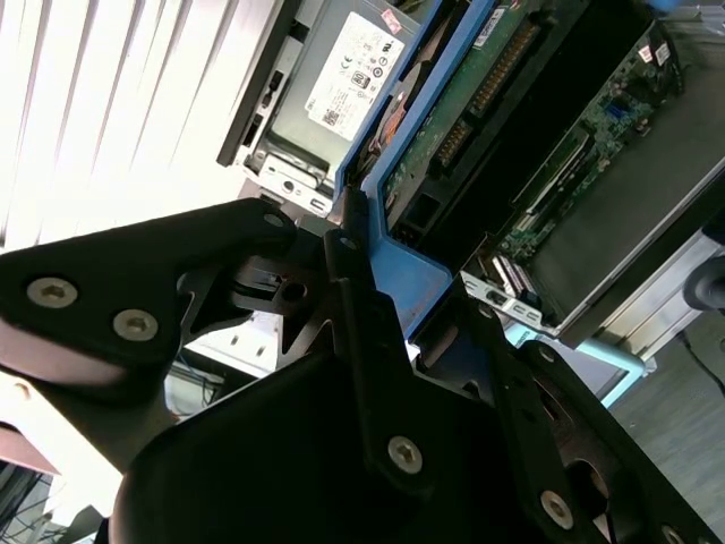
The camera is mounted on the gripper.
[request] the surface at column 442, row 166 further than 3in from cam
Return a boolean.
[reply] true
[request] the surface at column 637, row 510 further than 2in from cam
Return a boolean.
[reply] true
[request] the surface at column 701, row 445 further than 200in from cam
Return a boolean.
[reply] false
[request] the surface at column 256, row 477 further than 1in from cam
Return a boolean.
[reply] true
